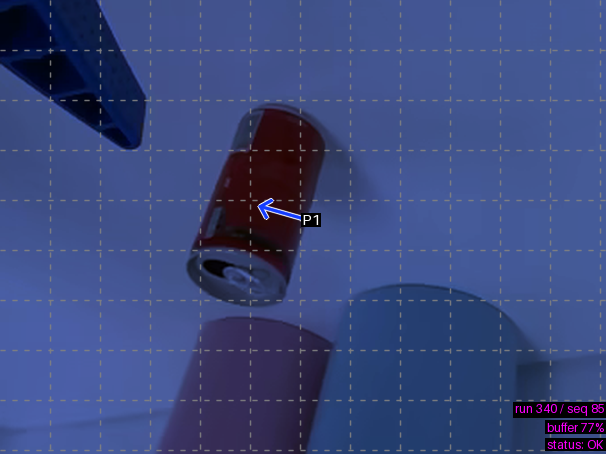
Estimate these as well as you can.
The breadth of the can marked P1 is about 48 mm.
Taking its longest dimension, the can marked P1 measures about 112 mm.
